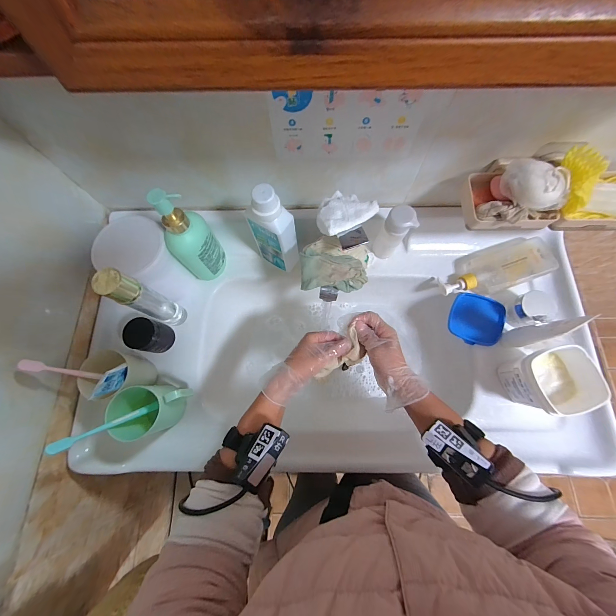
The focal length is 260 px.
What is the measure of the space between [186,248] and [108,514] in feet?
1.850

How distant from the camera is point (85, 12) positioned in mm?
158

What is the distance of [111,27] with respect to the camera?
16.3cm

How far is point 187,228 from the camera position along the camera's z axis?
419 millimetres

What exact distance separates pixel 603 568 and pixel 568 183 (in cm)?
42.6

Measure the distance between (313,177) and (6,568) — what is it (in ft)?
2.345

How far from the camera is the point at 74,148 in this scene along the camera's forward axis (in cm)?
42.2

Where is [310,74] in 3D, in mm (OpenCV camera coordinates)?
(2, -165, 186)

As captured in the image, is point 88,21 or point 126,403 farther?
point 126,403

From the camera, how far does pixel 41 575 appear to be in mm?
397

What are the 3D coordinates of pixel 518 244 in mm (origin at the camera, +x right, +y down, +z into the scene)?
(415, -124, 520)

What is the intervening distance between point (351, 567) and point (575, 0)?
390 mm

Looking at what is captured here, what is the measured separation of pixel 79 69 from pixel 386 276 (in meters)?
0.517

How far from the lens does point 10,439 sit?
0.369 meters

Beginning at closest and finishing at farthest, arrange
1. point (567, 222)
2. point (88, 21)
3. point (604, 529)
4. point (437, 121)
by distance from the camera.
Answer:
point (88, 21) → point (437, 121) → point (567, 222) → point (604, 529)

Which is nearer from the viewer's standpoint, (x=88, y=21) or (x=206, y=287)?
(x=88, y=21)

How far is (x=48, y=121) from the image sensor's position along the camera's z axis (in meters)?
0.386

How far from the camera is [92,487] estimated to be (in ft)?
1.614

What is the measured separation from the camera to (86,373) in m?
0.424

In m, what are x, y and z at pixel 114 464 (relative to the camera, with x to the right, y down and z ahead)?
(-0.318, 0.256, 0.433)

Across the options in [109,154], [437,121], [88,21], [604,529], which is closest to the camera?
[88,21]

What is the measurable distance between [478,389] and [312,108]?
53.7cm
